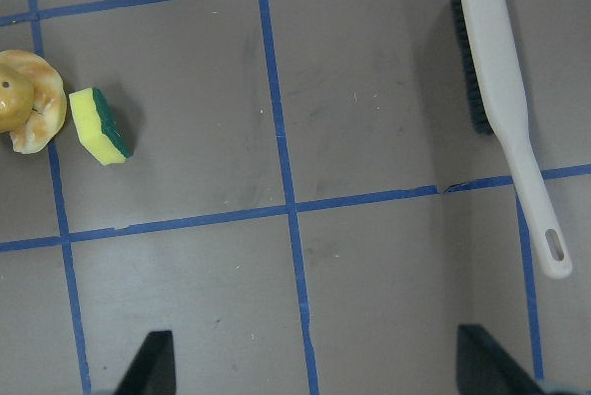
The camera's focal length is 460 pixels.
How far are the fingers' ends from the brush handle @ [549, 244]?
approximately 0.337 m
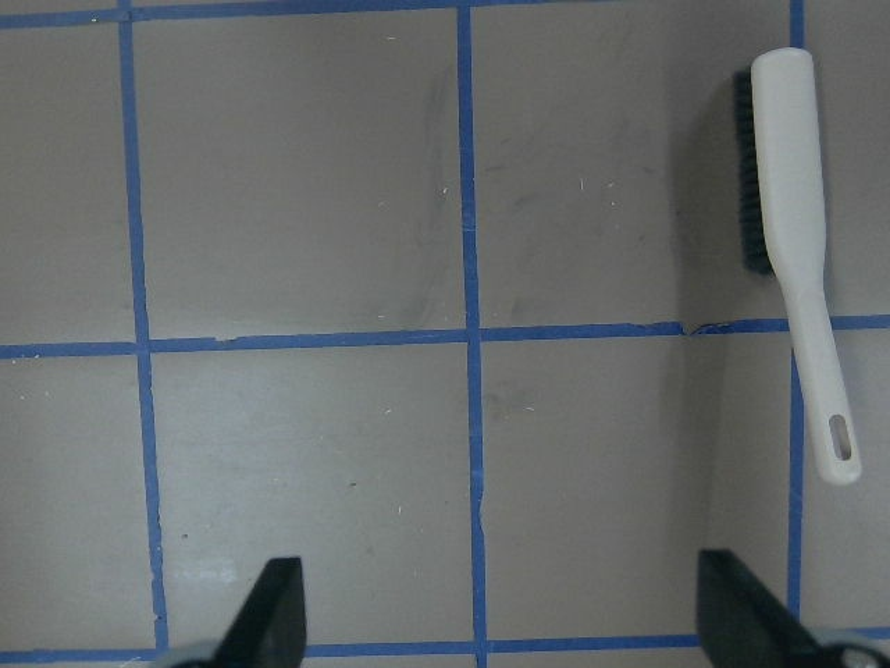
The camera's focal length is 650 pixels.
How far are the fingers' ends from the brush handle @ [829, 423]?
approximately 0.326 m
